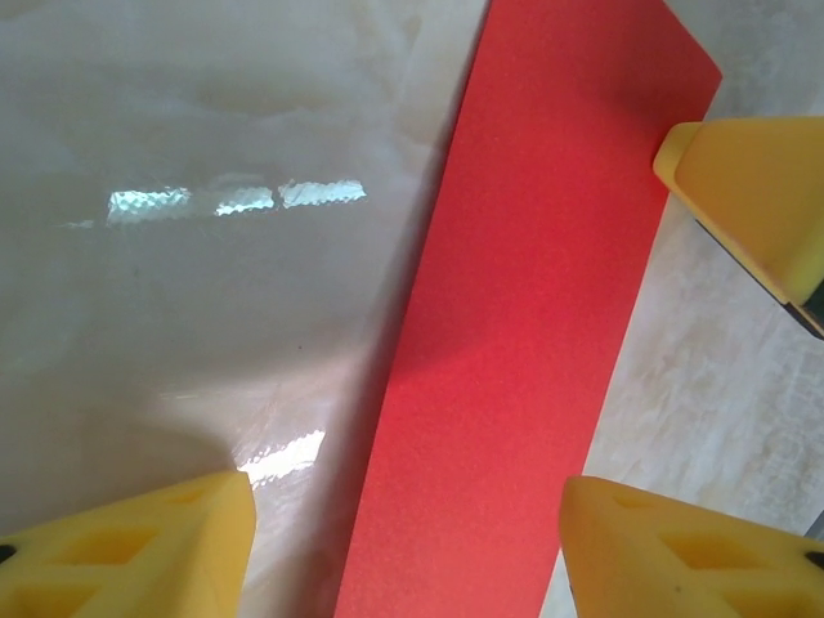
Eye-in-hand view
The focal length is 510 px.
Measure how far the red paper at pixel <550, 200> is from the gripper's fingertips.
That's about 8.0 centimeters.
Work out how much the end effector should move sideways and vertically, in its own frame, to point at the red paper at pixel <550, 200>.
Go 3.6 centimeters to the right and 4.1 centimeters up.
